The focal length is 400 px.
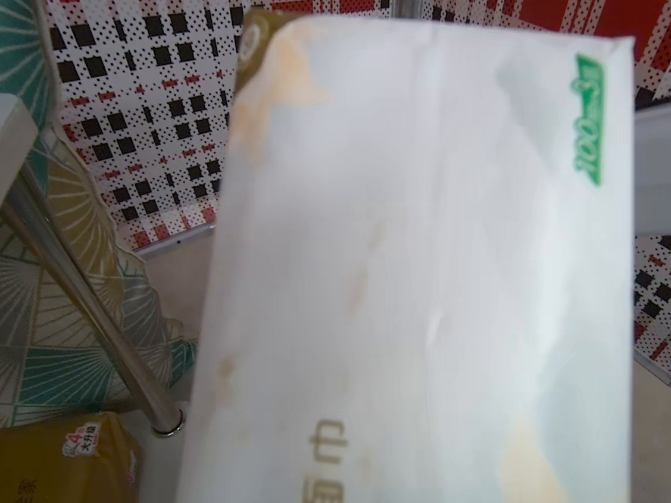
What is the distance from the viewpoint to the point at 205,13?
592mm

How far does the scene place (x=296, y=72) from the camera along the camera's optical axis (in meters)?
0.084

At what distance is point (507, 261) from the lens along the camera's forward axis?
67mm

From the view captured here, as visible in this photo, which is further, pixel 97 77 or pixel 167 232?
pixel 167 232

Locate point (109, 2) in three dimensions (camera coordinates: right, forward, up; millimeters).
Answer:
(-257, 536, 268)

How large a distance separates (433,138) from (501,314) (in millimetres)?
33

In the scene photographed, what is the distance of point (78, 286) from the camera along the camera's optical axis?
27.2 centimetres

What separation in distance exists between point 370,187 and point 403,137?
1.1 cm

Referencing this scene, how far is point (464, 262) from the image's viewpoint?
0.069m

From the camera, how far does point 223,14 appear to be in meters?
0.605

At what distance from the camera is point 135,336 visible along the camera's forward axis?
15.92 inches

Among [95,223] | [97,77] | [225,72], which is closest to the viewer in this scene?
[95,223]

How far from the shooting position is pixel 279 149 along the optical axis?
0.080 meters

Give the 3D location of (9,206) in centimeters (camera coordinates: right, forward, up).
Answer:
(-16.1, 23.0, 1.9)

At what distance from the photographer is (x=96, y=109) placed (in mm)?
591

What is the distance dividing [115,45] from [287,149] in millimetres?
586

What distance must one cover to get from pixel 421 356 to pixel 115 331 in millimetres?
289

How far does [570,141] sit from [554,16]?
0.584 m

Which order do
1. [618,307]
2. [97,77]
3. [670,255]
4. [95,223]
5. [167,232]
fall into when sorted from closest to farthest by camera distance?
[618,307], [95,223], [670,255], [97,77], [167,232]

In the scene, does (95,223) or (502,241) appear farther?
(95,223)

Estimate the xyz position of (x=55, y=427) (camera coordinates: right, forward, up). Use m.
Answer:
(-0.205, 0.321, -0.124)

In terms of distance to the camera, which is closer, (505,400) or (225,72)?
(505,400)
